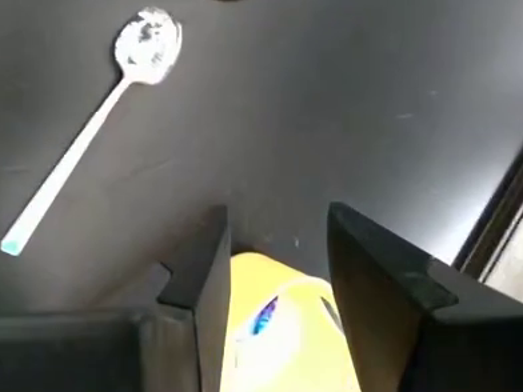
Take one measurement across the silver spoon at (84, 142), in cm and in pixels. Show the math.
Actual size ≈ 18.1 cm
Opposite edges: (10, 254), (169, 15)
Apparent size = √((169 − 10)² + (254 − 15)²) = 287 px
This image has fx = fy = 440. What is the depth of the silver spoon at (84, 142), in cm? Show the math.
Distance = focal length × actual size / apparent size = 440 × 18.1 / 287 = 27.7 cm
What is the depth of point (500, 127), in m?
0.458
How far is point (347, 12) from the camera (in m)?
0.343
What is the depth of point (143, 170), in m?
0.297
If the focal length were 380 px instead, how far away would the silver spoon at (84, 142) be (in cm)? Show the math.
Distance = focal length × actual size / apparent size = 380 × 18.1 / 287 = 24.0 cm
